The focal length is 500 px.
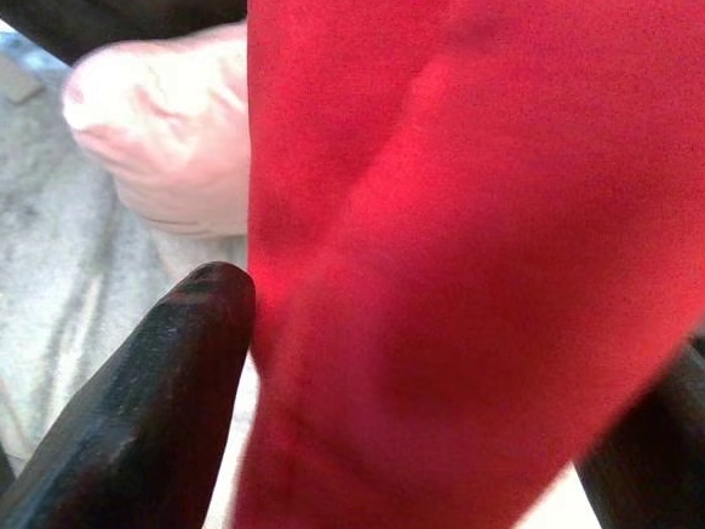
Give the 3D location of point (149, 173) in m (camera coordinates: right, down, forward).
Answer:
(-0.178, -0.080, 0.430)

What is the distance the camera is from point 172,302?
76 millimetres

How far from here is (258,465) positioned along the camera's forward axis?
0.272ft

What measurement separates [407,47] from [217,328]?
0.049 metres

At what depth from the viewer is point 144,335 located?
0.068 meters

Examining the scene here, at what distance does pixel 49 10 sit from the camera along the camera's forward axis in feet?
1.303

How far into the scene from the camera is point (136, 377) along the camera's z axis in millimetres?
61

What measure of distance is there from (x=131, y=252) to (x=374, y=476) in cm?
73.2

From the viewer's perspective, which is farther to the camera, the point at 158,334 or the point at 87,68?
the point at 87,68

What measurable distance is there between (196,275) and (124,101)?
0.373 metres

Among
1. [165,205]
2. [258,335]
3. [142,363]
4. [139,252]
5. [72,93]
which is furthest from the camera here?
[139,252]

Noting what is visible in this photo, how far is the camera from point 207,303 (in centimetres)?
7.5

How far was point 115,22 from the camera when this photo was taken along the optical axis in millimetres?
434

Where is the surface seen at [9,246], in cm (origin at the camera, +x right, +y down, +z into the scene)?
(-51.3, -2.7, 73.1)

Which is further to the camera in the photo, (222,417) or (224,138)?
(224,138)

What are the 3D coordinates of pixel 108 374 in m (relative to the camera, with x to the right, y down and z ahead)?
(-0.031, 0.014, 0.062)

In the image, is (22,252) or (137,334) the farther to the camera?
(22,252)

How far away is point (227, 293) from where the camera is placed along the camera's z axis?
7.9cm

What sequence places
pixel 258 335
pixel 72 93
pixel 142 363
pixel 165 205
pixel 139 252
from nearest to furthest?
pixel 142 363
pixel 258 335
pixel 72 93
pixel 165 205
pixel 139 252

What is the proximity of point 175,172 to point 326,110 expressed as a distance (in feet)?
1.288

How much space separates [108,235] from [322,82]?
74.1 cm

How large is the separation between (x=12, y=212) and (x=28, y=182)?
0.051 metres

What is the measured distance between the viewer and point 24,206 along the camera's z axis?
2.423 ft
